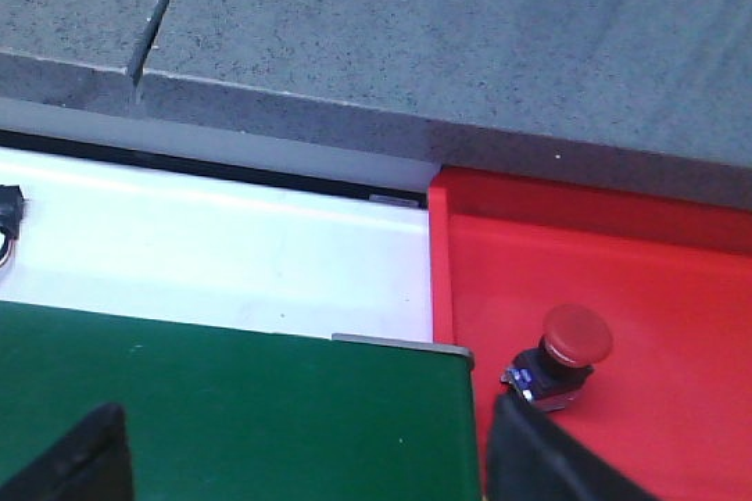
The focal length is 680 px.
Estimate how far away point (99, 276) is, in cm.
45.9
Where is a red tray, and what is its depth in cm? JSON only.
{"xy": [520, 246], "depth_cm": 51.4}
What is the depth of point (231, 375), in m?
0.347
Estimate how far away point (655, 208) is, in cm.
50.0
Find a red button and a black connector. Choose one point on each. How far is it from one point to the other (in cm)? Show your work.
Red button: pixel (576, 332), depth ~ 37.6 cm
Black connector: pixel (6, 197), depth ~ 47.1 cm
Offset in the image plane ~ 36.3 cm
Depth offset = 47.1 - 37.6 = 9.5 cm
Straight-line distance = sqrt(offset in the image plane**2 + depth offset**2) = sqrt(36.3**2 + 9.5**2) = 37.5 cm
